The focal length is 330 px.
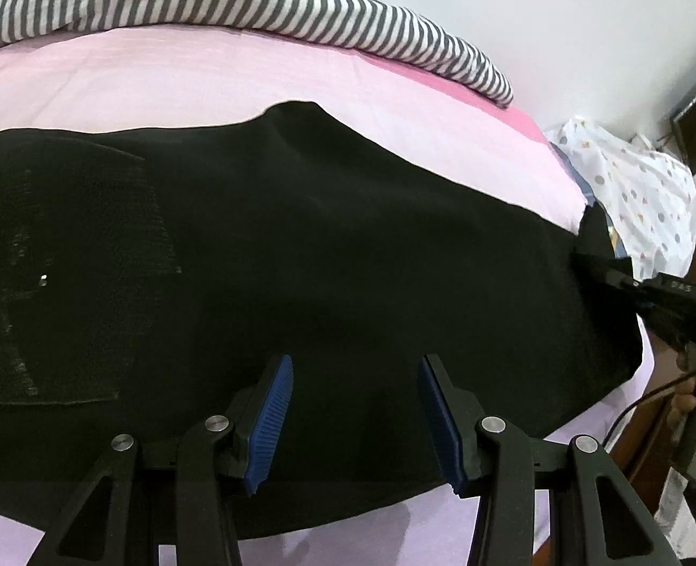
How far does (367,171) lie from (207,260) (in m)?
0.119

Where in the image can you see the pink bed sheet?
(192, 74)

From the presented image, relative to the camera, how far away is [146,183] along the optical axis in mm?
128

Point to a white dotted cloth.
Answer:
[640,191]

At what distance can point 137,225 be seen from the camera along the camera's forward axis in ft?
0.407

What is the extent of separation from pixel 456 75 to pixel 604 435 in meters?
0.548

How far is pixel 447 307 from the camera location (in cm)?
18.9

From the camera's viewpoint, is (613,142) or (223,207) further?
(613,142)

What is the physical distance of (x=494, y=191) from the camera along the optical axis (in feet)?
1.044

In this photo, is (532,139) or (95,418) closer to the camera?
(95,418)

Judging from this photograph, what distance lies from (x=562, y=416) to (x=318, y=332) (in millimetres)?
193

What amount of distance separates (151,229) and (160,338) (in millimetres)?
49

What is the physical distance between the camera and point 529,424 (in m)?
0.177

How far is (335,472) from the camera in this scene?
12.5cm

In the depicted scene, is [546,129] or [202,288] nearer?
[202,288]

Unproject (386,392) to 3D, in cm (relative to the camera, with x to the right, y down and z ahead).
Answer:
(1.8, 5.2, 15.1)

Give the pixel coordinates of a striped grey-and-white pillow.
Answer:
(192, 4)

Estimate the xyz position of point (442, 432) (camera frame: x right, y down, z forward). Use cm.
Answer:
(2.7, 4.3, 8.4)

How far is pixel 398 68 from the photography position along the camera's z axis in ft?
1.291

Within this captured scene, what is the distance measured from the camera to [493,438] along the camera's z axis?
70mm
